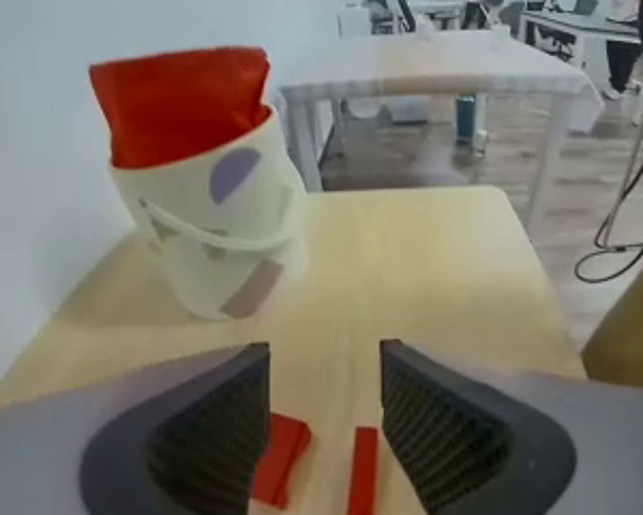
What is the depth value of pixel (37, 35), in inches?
Maybe 11.2 inches.

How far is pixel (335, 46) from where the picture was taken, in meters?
Maybe 1.458 meters.

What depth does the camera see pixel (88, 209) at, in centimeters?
It's roughly 44.5 centimeters from the lens.

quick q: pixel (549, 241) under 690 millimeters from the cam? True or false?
False.

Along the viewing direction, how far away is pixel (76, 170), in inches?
Maybe 16.1 inches.

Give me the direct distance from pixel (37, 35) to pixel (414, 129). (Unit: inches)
Just about 97.9 inches.

